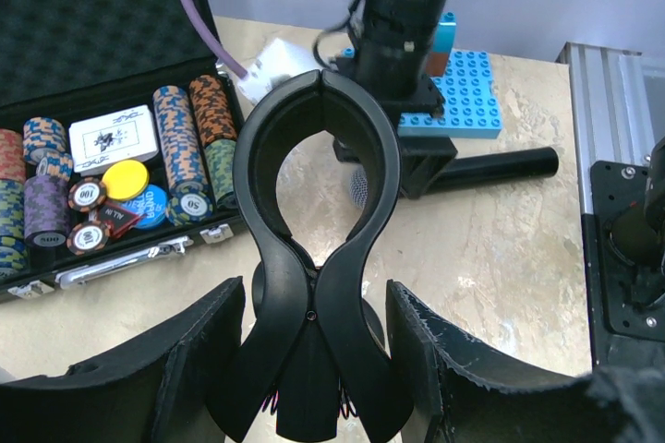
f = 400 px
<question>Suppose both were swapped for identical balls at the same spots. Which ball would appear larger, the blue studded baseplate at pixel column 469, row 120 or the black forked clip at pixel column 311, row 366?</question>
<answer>The black forked clip.</answer>
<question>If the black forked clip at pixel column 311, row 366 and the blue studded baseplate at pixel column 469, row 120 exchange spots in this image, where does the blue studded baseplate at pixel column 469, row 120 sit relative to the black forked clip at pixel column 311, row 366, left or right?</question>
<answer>Left.</answer>
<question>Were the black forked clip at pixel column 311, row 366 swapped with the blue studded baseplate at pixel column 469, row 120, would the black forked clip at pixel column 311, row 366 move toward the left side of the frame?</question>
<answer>No.</answer>
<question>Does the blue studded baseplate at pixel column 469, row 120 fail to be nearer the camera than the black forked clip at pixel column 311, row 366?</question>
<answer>Yes.</answer>
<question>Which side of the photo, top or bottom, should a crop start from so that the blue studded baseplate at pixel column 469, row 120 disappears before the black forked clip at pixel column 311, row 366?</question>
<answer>Top.</answer>
